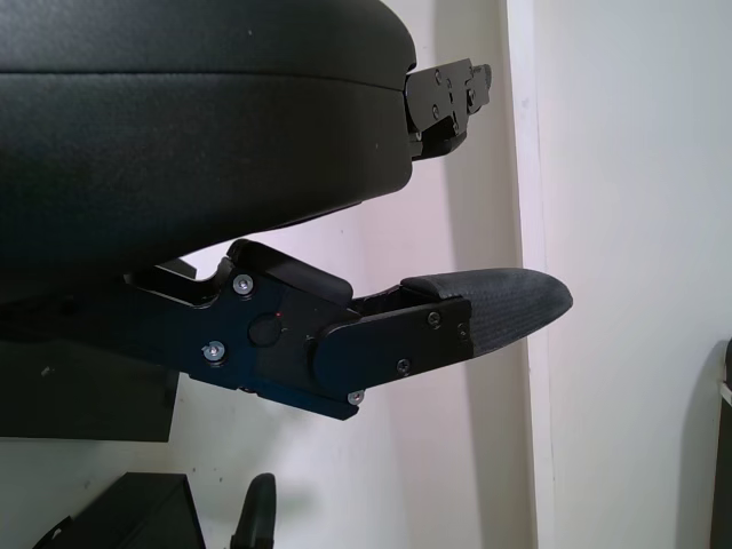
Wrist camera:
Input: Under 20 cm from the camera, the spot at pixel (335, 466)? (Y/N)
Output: N.
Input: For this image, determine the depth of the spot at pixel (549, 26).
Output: 44.6 cm.
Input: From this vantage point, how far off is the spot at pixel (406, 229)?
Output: 52.7 cm.
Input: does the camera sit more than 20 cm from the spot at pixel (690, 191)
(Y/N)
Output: Y.
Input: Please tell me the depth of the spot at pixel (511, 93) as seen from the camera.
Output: 44.3 cm.
